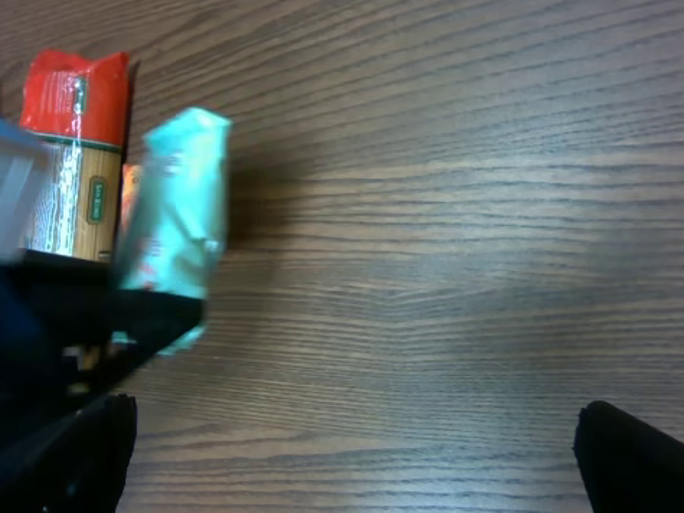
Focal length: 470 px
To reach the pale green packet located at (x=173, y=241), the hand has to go left.
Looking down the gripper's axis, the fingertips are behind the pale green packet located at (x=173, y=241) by 13 cm.
